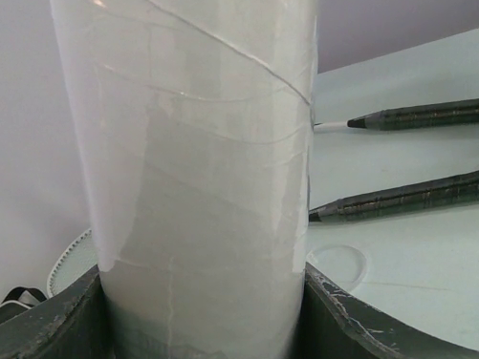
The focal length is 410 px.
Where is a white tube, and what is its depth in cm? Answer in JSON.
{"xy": [189, 60], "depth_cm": 7.8}
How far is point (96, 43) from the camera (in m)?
0.080
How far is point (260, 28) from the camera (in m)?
0.078
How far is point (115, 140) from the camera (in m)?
0.087
